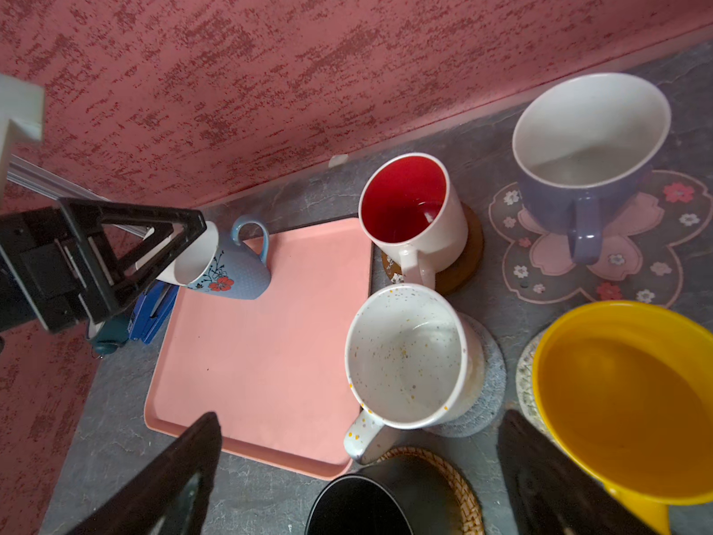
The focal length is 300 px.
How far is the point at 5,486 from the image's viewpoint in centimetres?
53.1

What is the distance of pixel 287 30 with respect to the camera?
31.1 cm

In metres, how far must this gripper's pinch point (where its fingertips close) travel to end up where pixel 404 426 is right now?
0.11

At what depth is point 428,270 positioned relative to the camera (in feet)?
0.89

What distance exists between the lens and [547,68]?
1.080 feet

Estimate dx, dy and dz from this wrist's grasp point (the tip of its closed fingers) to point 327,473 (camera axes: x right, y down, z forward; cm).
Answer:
(-2.7, 14.0, 20.3)

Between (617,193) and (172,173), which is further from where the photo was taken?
(172,173)

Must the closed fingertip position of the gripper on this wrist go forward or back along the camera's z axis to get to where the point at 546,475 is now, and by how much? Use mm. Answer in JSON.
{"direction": "back", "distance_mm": 24}

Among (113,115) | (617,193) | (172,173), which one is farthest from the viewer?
(172,173)

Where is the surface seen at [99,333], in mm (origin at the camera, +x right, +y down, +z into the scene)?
(-468, 112, 547)

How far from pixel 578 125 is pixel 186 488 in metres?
0.32

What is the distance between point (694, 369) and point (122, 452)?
26.48 inches

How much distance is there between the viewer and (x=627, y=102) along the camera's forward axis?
0.20 meters

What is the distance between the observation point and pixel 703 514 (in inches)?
7.41

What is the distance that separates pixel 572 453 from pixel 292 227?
39.7cm

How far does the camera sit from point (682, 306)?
218mm

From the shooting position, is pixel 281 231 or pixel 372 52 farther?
pixel 281 231

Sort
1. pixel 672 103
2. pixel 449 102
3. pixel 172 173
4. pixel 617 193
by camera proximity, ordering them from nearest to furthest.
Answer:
pixel 617 193, pixel 672 103, pixel 449 102, pixel 172 173

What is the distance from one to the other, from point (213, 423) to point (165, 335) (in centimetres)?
53.3

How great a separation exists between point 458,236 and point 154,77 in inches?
16.35

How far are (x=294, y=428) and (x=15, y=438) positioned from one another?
1.965ft

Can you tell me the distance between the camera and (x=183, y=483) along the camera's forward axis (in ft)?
0.26

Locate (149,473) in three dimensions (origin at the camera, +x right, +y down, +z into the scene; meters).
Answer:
(-0.048, 0.045, 0.071)

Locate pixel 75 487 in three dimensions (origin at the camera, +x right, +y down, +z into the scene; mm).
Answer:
(-474, 348, 512)

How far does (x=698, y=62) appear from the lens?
0.26 metres

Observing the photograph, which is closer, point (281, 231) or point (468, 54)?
point (468, 54)

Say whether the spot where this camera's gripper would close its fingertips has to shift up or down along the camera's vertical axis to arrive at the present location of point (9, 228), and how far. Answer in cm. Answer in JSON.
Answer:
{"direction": "up", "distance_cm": 6.7}
